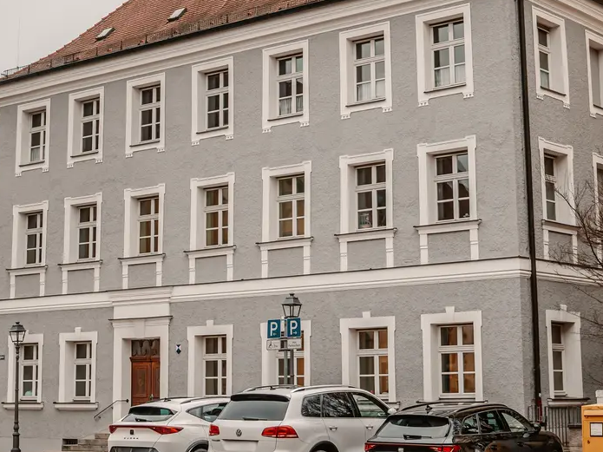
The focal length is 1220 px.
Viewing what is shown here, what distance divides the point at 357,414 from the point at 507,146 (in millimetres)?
8841

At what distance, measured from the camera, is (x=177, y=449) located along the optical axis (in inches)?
865

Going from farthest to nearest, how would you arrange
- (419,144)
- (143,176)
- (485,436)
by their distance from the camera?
1. (143,176)
2. (419,144)
3. (485,436)

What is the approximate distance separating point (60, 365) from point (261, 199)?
8.31m

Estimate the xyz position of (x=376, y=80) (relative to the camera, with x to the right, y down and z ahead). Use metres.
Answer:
(1.84, -3.55, 29.55)

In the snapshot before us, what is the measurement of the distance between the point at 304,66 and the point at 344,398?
12367mm

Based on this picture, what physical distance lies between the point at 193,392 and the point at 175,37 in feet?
31.6

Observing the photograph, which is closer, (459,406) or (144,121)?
(459,406)

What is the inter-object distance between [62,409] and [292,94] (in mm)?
11265

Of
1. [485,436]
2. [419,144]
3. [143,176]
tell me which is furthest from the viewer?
[143,176]

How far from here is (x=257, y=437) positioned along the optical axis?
19459 millimetres

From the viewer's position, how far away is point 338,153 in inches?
1175

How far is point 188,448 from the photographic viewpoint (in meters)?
22.0

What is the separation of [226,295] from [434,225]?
6366mm

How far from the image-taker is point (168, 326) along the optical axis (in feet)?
106

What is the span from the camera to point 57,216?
35.9 m

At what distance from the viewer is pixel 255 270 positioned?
3097 centimetres

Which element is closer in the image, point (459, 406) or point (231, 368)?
point (459, 406)

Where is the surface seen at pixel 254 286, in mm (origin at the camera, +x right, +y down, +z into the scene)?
(-1182, 1527, 30796)

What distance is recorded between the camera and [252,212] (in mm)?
31355

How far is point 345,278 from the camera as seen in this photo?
29020mm

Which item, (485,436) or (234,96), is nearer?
(485,436)

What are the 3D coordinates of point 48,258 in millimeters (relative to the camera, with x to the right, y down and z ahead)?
(-7448, 938, 35842)
